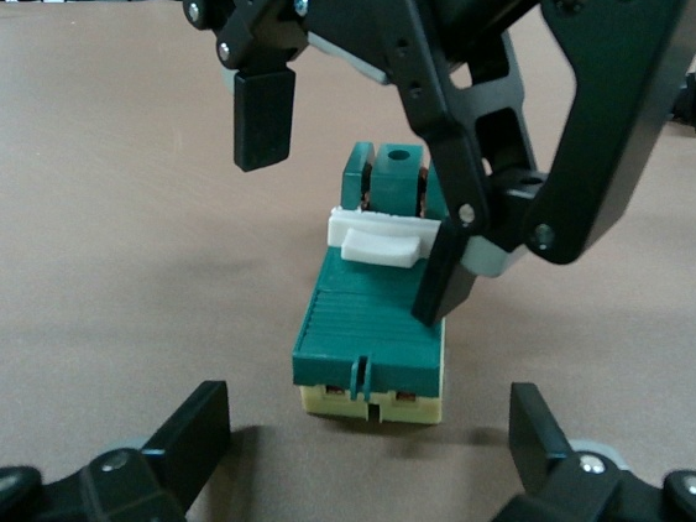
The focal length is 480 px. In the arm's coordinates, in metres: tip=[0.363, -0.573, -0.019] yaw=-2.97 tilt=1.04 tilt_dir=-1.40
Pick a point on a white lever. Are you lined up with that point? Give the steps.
White lever: pixel (380, 244)
Where the gripper would land if lowered straight down: (369, 411)
Error right in the image ≈ 0.005 m
Error up in the image ≈ 0.022 m
Image right, in the arm's axes = (cos(yaw), sin(yaw)) = (cos(-2.97), sin(-2.97)) = (-0.985, -0.171)
Image up, in the arm's axes = (-sin(yaw), cos(yaw)) = (0.171, -0.985)
Move = error right * image right + error up * image up = 0.005 * (-0.985, -0.171) + 0.022 * (0.171, -0.985) = (-0.001, -0.023) m
Goal = tip + move = (0.363, -0.573) + (-0.001, -0.023) = (0.362, -0.596) m
Distance to move = sqrt((-0.001)^2 + (-0.023)^2) = 0.023 m
Lined up (within 0.02 m)? 0.023 >= 0.02, so no
